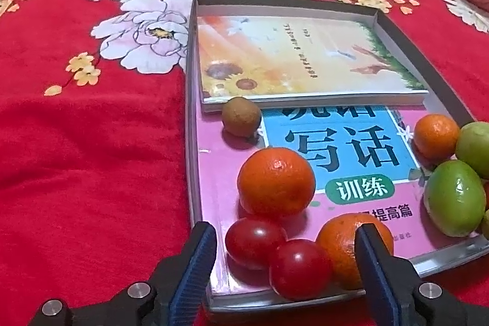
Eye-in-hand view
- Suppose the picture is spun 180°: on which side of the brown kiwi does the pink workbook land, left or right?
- Left.
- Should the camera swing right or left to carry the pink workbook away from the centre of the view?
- Left.
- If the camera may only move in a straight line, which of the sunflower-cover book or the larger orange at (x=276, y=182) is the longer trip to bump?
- The sunflower-cover book.
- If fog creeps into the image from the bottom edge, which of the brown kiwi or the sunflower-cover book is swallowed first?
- The brown kiwi.
